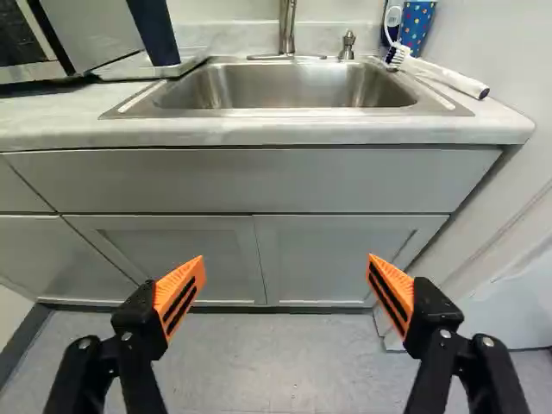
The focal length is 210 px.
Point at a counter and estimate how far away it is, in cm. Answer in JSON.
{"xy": [362, 132], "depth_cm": 32.6}
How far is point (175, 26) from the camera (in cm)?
68.4
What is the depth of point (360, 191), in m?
0.41
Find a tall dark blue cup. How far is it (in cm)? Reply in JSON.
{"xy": [153, 33], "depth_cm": 46.2}
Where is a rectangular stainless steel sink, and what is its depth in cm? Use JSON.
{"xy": [293, 85], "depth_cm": 68.7}
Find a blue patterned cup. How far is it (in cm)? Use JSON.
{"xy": [416, 23], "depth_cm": 58.9}
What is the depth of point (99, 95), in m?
0.43
